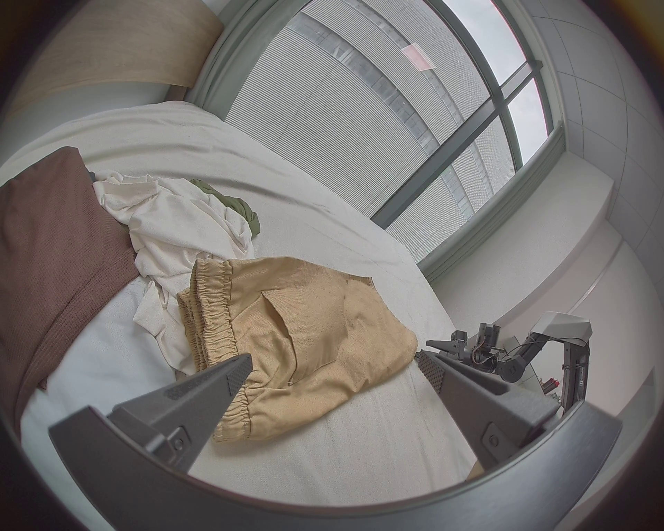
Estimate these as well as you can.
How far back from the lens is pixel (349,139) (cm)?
102.2 cm from the camera.

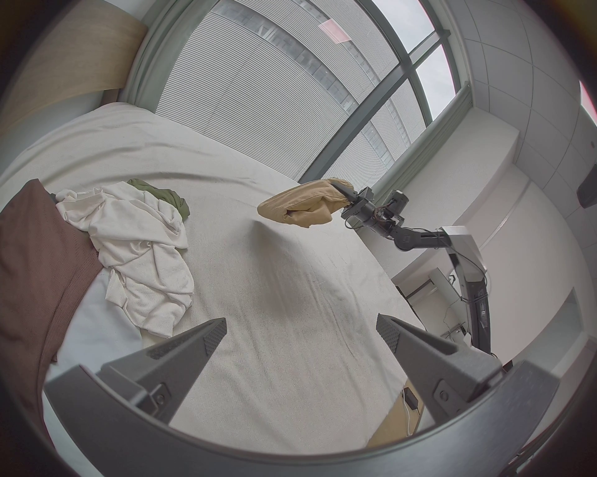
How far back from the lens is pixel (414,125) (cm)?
132.1 cm from the camera.

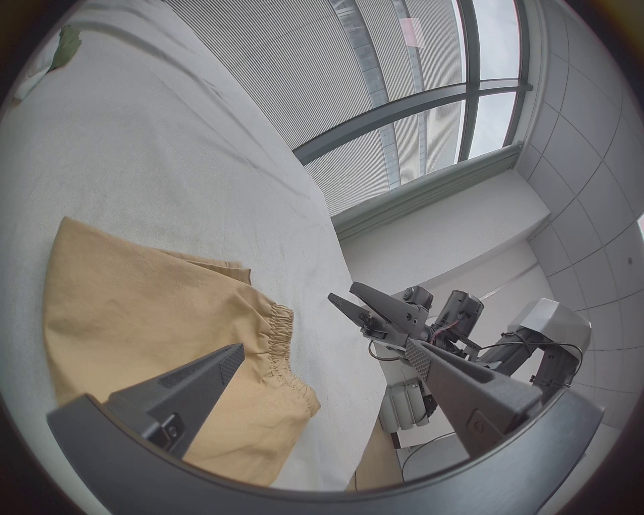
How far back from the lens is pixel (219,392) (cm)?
6.1 cm from the camera.

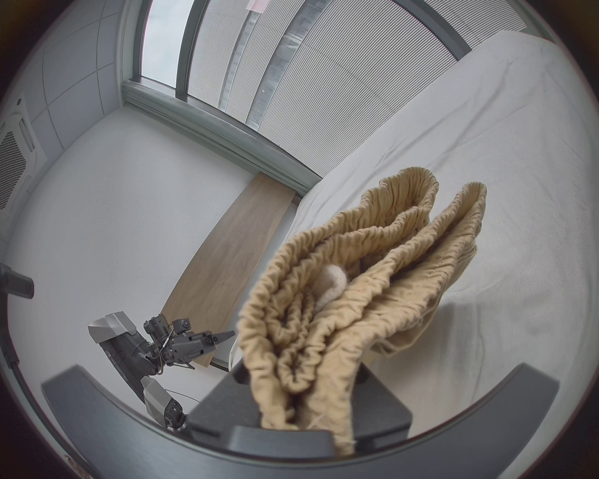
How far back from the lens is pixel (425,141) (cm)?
34.6 cm from the camera.

